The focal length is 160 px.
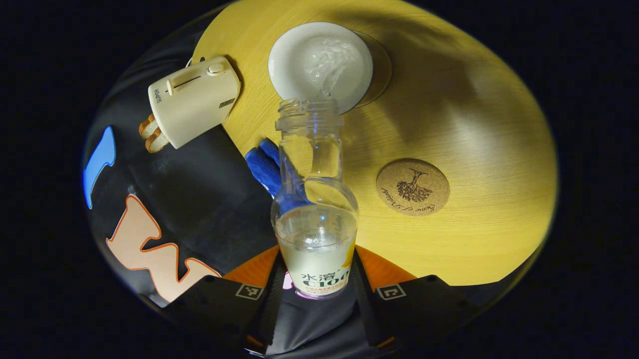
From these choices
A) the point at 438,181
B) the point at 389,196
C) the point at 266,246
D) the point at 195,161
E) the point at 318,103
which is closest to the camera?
the point at 318,103

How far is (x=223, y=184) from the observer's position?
373 mm

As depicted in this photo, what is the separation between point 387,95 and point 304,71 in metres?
0.077

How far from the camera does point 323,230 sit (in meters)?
0.090

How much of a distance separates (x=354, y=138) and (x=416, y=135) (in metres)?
0.071

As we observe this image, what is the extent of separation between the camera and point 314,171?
0.087m

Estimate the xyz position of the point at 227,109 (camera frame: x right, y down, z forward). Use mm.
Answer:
(-185, -165, 251)

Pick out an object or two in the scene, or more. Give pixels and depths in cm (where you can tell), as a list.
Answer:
- coaster (412, 186): 16.7 cm
- tilted bottle (315, 209): 9.0 cm
- cup (319, 65)
- table (474, 124)

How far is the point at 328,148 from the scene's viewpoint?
0.281ft

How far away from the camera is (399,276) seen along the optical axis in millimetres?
77

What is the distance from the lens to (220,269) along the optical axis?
31.0 centimetres

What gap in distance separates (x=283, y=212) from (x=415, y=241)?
0.864 feet

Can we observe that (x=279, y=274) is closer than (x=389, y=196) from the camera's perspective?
Yes

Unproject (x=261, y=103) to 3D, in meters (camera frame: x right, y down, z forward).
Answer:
(-0.096, -0.147, 0.221)

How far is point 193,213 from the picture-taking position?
30.2cm

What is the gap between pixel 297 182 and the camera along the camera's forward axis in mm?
89

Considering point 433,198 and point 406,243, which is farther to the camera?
point 406,243

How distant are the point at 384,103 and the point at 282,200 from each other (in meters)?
0.129
